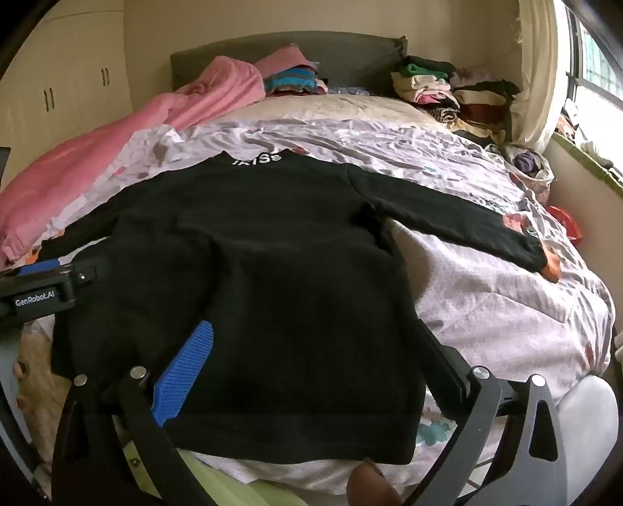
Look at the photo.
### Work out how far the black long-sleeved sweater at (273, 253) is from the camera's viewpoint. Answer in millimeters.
235 mm

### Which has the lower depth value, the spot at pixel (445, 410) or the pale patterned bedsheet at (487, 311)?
the spot at pixel (445, 410)

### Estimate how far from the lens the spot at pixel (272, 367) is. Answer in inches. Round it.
6 in

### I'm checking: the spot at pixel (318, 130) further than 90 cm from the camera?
no

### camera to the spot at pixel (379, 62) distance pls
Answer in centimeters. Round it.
147 cm

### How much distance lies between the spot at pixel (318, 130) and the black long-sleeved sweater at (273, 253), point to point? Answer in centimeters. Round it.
53 cm

